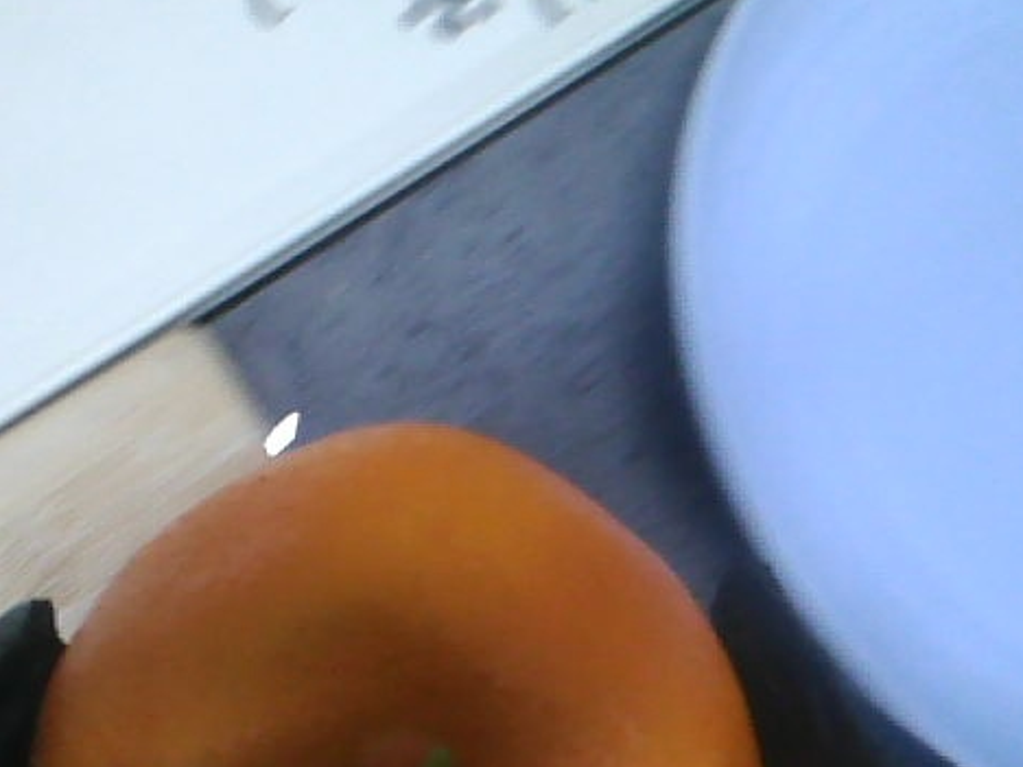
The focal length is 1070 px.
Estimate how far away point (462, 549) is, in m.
0.092
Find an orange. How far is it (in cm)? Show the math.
Position in the image: (403, 604)
Edge pixels: (40, 726), (748, 726)
Apparent span = 748 − 40 = 708 px
True span ≈ 6.2 cm
Depth = focal length × true span / apparent span = 1070 × 6.2 / 708 = 9.4 cm
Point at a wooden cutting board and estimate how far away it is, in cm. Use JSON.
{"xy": [44, 510], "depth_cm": 19.3}
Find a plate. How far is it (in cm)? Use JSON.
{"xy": [892, 199], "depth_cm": 22.9}
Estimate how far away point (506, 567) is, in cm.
9.1
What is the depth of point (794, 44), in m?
0.229
